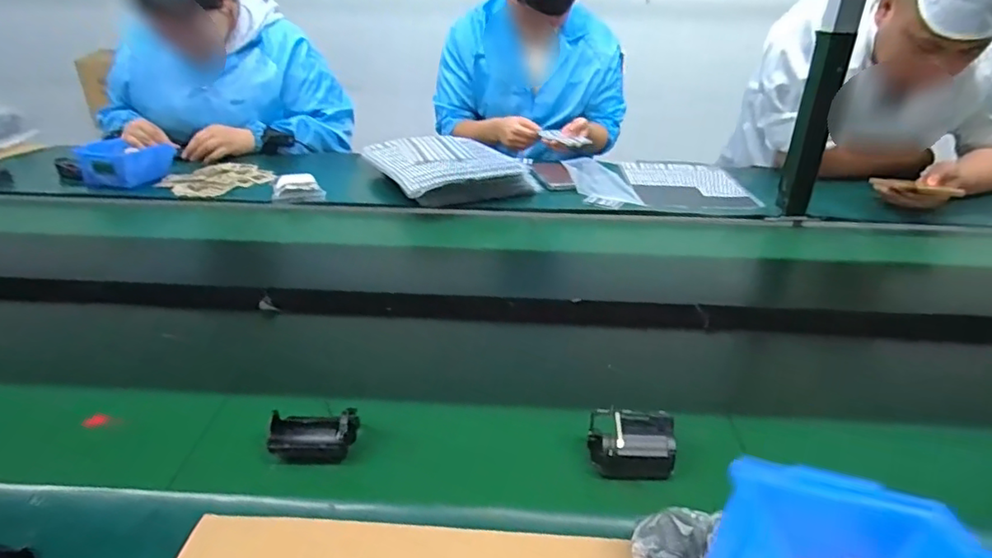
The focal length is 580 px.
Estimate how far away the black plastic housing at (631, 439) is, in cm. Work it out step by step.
Opposite edges: (586, 444), (676, 444)
Real size ~ 7.8 cm
Size in the image = 676 - 586 = 90 px
Depth = focal length * real size / size in the image = 580 * 7.8 / 90 = 50.3 cm
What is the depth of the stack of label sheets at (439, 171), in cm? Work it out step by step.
Opposite edges: (361, 153), (539, 188)
Real size ~ 37.2 cm
Size in the image = sqrt((539 - 361)**2 + (188 - 153)**2) = 181 px
Depth = focal length * real size / size in the image = 580 * 37.2 / 181 = 119.2 cm
